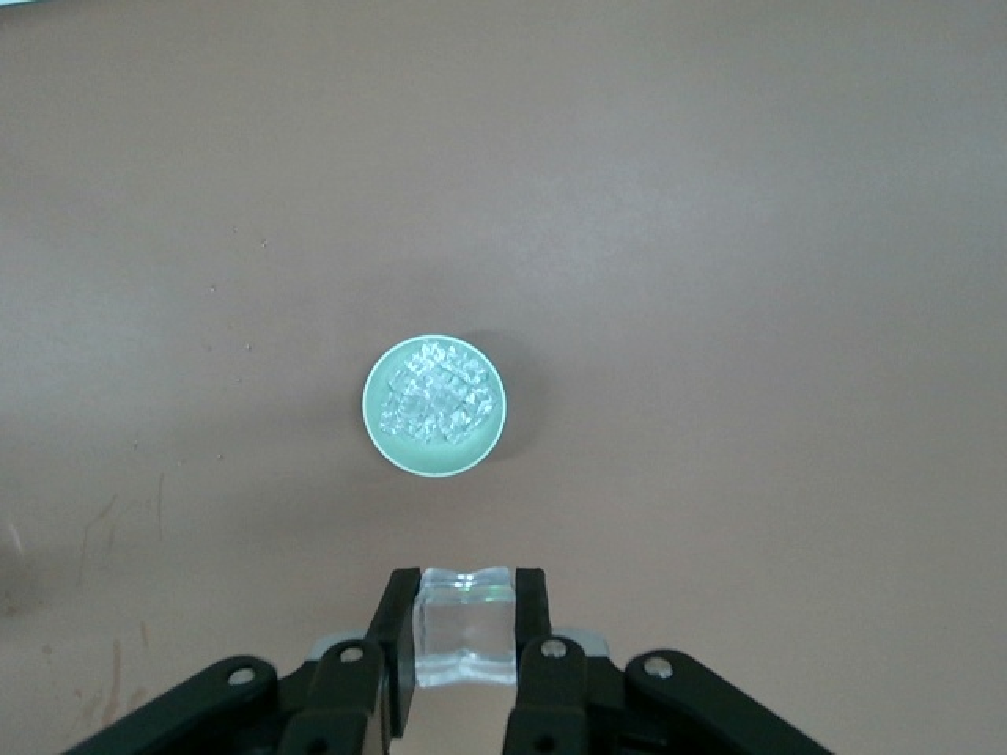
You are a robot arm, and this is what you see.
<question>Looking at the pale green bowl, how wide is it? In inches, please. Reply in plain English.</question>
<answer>5.4 inches wide.</answer>
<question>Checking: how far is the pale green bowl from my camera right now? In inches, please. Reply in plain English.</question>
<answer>The depth is 22.9 inches.</answer>
